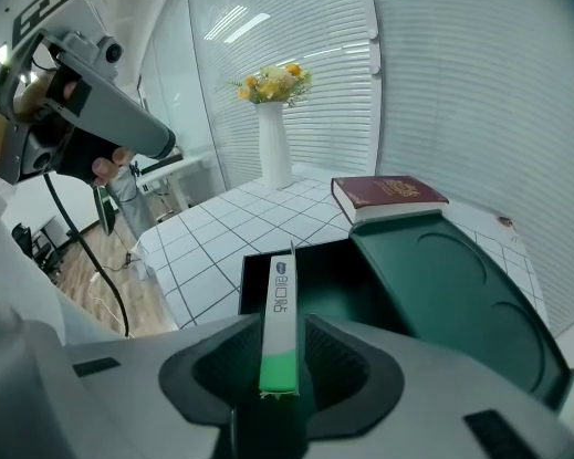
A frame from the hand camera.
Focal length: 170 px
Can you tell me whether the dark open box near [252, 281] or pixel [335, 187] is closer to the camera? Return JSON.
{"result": "dark open box near [252, 281]"}
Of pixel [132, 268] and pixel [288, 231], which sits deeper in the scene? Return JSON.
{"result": "pixel [132, 268]"}
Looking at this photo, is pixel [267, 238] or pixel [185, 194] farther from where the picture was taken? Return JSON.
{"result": "pixel [185, 194]"}
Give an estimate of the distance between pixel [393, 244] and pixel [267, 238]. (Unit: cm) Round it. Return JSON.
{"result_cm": 20}
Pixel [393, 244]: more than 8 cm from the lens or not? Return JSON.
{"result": true}
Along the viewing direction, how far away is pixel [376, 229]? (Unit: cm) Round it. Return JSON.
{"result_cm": 17}
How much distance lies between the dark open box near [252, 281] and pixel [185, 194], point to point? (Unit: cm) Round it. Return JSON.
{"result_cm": 224}
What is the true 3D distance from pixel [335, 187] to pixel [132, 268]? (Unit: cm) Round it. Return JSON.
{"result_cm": 202}
